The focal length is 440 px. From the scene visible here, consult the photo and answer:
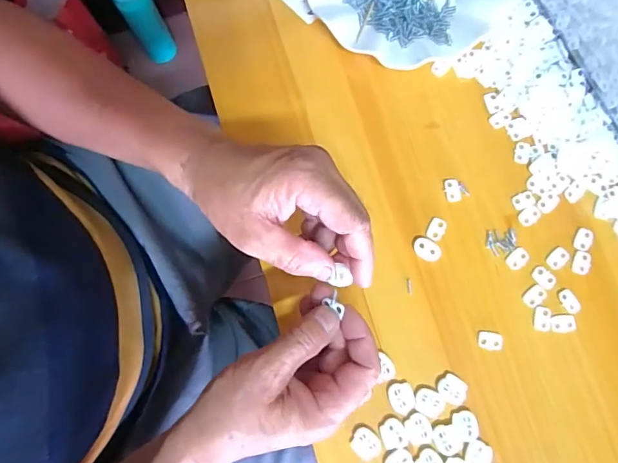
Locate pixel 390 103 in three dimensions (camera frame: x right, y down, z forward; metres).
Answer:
(0.074, -0.117, 0.403)

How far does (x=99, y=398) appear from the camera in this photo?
12.62 inches

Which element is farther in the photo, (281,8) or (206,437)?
(281,8)

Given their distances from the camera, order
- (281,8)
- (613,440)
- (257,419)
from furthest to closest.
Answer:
1. (281,8)
2. (613,440)
3. (257,419)

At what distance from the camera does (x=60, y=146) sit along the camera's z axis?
1.455ft

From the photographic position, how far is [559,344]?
14.16 inches

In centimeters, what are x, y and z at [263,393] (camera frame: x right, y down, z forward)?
(-2.7, 9.7, 26.6)

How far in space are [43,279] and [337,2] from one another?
33.0cm

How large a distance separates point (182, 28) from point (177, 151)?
33.45 inches

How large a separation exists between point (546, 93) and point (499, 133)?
0.054 meters

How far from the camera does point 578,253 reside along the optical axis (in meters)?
0.371

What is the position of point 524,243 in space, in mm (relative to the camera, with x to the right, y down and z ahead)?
(181, 10, 371)

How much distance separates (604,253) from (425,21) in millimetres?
253

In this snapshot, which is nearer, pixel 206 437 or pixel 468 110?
pixel 206 437

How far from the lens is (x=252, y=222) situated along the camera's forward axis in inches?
10.69

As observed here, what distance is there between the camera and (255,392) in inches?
10.49

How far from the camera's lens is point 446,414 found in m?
0.348

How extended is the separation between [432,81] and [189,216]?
0.287m

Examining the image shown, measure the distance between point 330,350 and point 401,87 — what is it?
9.66 inches

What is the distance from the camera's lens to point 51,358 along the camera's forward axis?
287 mm

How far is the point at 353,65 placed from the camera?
0.407 meters

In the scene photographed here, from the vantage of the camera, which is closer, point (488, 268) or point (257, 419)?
point (257, 419)

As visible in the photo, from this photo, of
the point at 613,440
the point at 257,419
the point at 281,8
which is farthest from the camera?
the point at 281,8
